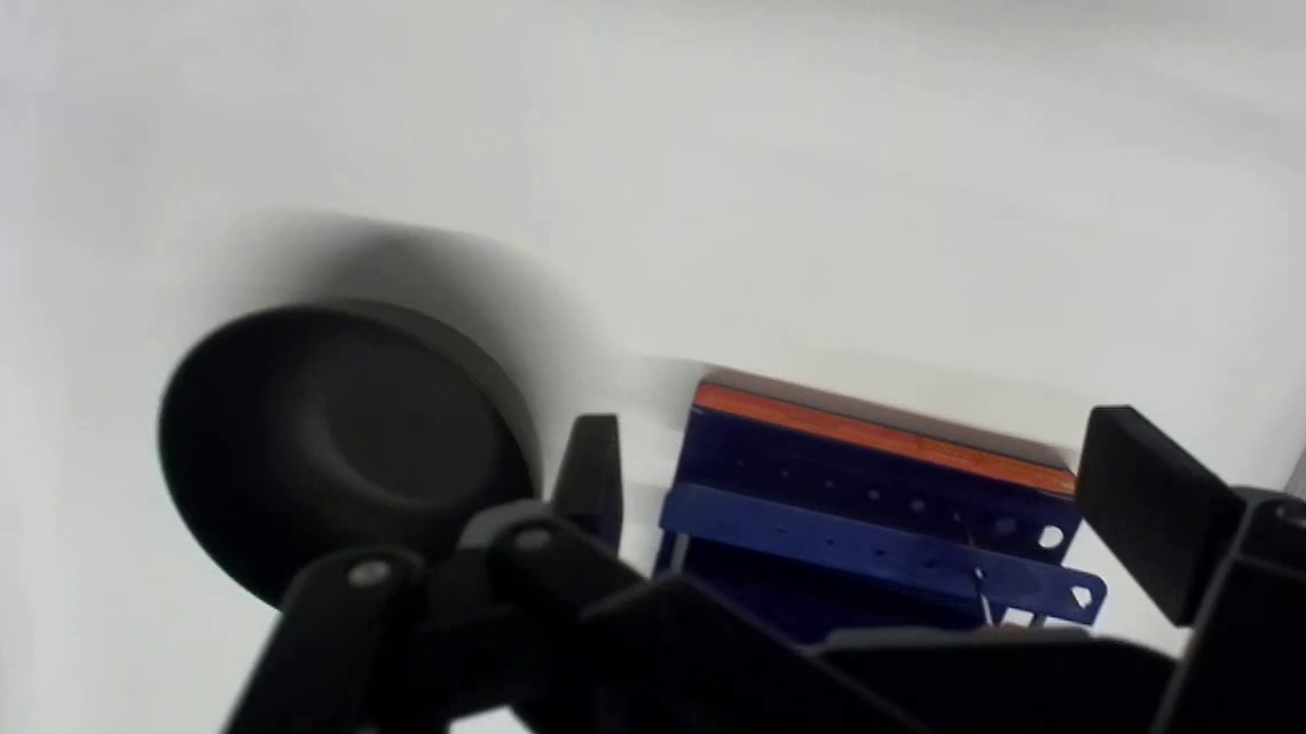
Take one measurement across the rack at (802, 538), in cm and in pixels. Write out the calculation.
Physical size ≈ 20.3 cm
Opposite edges: (670, 491), (1104, 597)
Size in the image = √((1104 - 670)² + (597 - 491)²) = 447 px
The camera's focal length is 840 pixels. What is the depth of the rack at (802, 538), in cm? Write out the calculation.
Depth = focal length × physical size / size in the image = 840 × 20.3 / 447 = 38.1 cm
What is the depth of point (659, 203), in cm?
39.0
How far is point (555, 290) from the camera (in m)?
0.41
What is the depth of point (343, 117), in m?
0.39
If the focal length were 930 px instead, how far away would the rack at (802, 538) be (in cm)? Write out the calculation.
Depth = focal length × physical size / size in the image = 930 × 20.3 / 447 = 42.2 cm
